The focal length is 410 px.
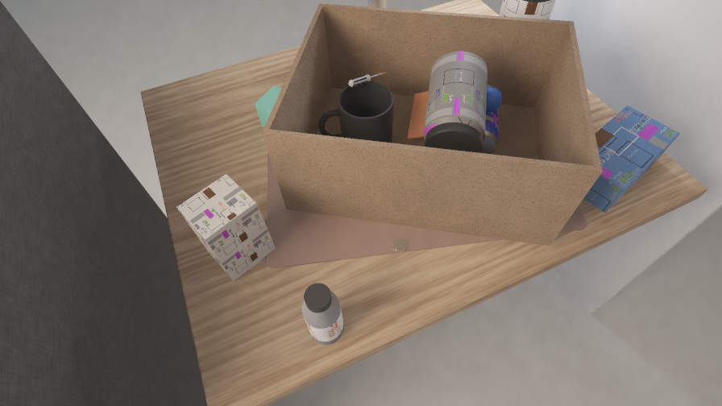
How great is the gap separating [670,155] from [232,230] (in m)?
0.831

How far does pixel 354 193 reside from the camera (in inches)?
22.85

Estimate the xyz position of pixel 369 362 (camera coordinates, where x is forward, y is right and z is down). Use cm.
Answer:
(114.9, 2.4, 44.8)

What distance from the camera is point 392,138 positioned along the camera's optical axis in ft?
2.332

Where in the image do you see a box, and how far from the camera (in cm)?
(229, 225), 49.9 cm

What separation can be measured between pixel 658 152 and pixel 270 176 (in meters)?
0.603

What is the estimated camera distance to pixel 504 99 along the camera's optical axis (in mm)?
757

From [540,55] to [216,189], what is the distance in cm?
55.0

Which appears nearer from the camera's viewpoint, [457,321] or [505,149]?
[505,149]

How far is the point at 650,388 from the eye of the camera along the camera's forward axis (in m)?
1.089

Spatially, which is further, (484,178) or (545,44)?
(545,44)

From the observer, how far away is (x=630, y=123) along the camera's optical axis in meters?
0.649

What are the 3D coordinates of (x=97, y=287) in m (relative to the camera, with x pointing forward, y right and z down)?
(0.593, -0.381, 0.123)

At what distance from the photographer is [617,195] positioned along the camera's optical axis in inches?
23.23

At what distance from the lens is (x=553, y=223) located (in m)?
0.552

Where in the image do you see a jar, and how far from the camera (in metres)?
(457,103), 0.556 metres

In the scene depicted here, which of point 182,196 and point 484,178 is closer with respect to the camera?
point 484,178

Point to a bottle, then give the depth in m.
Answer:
[322,314], 0.458 m

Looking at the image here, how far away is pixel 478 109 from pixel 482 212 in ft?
0.463

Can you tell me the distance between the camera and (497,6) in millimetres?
2166
